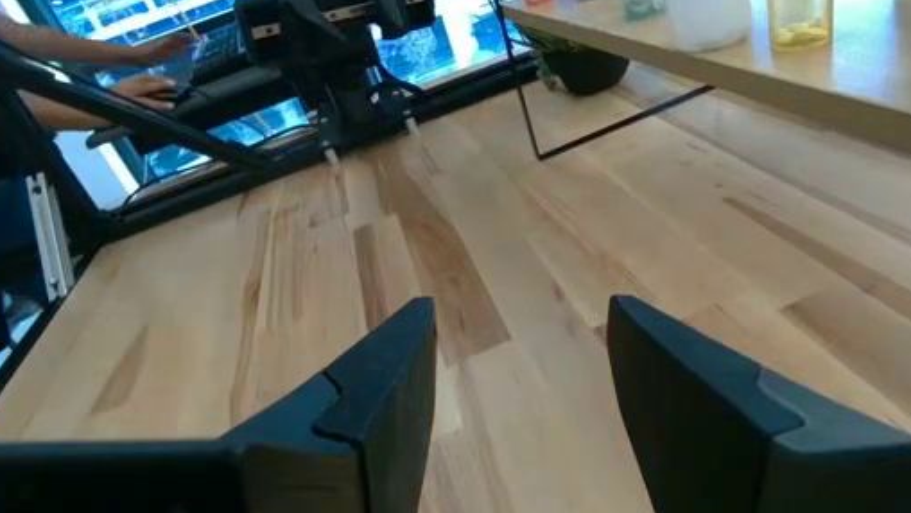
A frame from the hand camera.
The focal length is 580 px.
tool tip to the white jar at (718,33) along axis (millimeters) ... 167
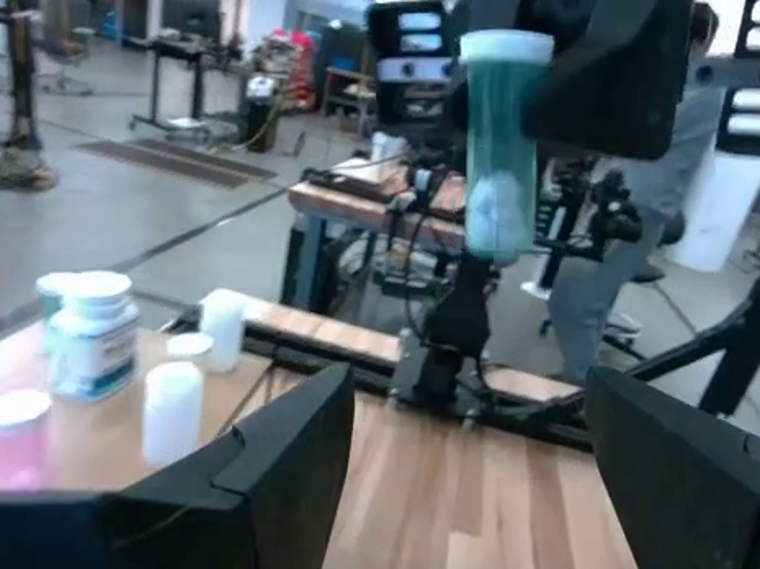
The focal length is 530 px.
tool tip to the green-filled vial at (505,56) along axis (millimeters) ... 82
